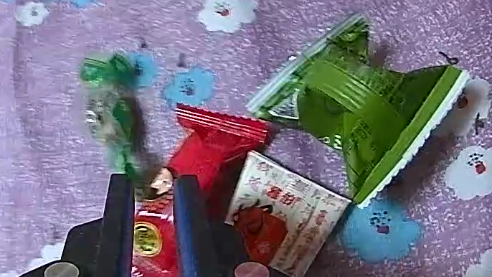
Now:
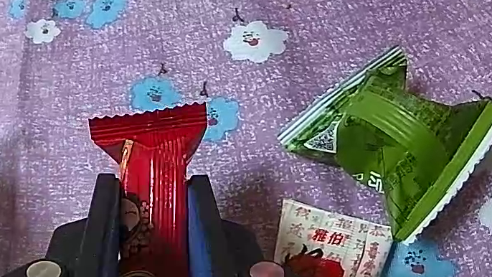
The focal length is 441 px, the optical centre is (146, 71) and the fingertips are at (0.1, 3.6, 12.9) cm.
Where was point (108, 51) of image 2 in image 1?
[93, 28]
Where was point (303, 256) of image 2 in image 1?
[254, 209]
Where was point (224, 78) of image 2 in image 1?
[199, 49]
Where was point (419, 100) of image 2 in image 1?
[374, 67]
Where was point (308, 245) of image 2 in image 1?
[261, 199]
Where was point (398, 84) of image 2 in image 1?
[359, 50]
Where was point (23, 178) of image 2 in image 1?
[21, 154]
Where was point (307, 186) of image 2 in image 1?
[276, 150]
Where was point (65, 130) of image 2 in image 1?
[57, 108]
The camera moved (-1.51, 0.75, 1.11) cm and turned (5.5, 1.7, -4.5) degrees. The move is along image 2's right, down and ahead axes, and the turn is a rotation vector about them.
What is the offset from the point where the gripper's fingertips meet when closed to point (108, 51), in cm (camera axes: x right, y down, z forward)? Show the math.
In image 1: (93, 28)
Lens distortion: small
With the camera's turn undone = (93, 28) rotated by (-5.5, -1.7, 4.5) degrees = (82, 66)
Shift in x = 82 - 108 = -26 px
Pixels from centre = 82 - 146 = -64 px
Depth = (focal length · move right - pixels from centre · move ahead) / shift = (441 · (-1.51) - (-64) · 1.11) / (-26) = (-665.91 - (-71.04)) / (-26) = -594.87 / (-26) = 22.9 cm
Right of the camera = (x - centre x) · depth / focal length = (108 - 146) · 22.9 / 441 = -2.0 cm
Down from the camera = (y - centre y) · depth / focal length = (51 - 71) · 22.9 / 441 = -1.0 cm
Offset = (right, down, depth) - fingertips = (-2.0, -1.0, 22.9) - (0.1, 3.6, 12.9) = (-2.1, -4.6, 10.0) cm
Would the fingertips close on that exact spot? no
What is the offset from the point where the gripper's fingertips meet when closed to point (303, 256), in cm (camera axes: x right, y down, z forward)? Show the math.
In image 1: (254, 209)
Lens distortion: too large to triangulate
Estimated depth ≈ 12.0 cm
Right of the camera ≈ 4.8 cm
Down from the camera ≈ 5.6 cm
Offset = (right, down, depth) - fingertips = (4.8, 5.6, 12.0) - (0.1, 3.6, 12.9) = (4.7, 2.0, -0.9) cm
Would the fingertips close on that exact spot? maybe
